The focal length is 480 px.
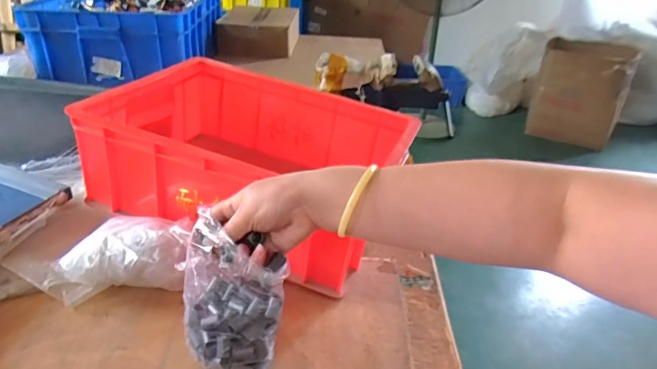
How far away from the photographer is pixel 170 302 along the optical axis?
0.566 meters

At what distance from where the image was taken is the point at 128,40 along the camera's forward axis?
1.177 metres

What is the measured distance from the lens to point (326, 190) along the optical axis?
41.7 cm

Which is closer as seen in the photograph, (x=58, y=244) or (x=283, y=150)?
(x=58, y=244)

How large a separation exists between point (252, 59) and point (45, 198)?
42.19 inches

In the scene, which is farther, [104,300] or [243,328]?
[104,300]

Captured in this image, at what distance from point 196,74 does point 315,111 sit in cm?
21.4

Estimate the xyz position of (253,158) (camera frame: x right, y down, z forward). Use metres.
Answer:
(-0.136, -0.047, 0.866)

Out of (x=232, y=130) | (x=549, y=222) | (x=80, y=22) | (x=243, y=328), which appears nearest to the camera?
(x=549, y=222)

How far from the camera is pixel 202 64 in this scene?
81.1 centimetres

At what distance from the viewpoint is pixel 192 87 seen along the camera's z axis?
83.3 cm

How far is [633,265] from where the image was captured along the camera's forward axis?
300mm

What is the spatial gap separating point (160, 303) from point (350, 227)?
28.1 centimetres

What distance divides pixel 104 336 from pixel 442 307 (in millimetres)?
392

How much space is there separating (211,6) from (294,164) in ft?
2.910

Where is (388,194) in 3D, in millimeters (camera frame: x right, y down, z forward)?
(49, 8, 394)

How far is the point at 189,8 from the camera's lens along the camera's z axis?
123.4 cm

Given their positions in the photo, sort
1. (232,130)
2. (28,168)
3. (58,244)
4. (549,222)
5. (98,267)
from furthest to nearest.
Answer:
(232,130), (28,168), (58,244), (98,267), (549,222)

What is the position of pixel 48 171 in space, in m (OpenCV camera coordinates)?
(-0.436, -0.021, 0.748)

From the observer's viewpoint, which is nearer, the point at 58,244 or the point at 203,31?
the point at 58,244

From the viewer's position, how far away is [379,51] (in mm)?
1859

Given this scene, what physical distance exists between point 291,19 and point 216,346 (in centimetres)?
135.5

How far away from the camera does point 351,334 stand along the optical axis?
0.536m
